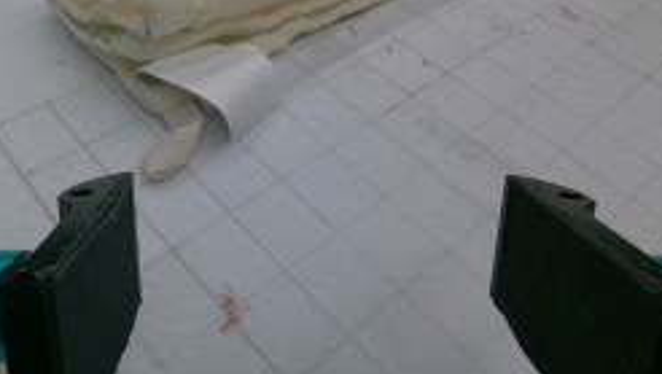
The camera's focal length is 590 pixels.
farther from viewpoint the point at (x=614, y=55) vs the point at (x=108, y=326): the point at (x=614, y=55)
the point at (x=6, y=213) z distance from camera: 153 mm
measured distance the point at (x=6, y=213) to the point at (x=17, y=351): 104 mm
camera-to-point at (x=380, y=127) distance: 195 mm
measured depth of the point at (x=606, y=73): 230 mm
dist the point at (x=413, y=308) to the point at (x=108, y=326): 91 mm
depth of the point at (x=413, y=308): 155 mm
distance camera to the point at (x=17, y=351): 65 mm
